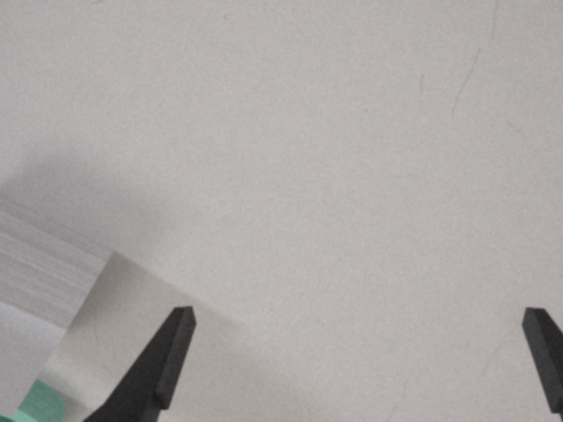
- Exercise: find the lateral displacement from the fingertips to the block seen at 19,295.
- Left: 12 cm
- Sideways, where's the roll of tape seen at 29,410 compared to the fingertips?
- Left: 17 cm
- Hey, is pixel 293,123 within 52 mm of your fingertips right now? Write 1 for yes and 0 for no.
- 0
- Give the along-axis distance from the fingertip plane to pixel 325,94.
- 9 cm
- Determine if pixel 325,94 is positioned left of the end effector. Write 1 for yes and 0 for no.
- 1
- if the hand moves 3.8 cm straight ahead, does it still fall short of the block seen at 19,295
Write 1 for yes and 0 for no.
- 1
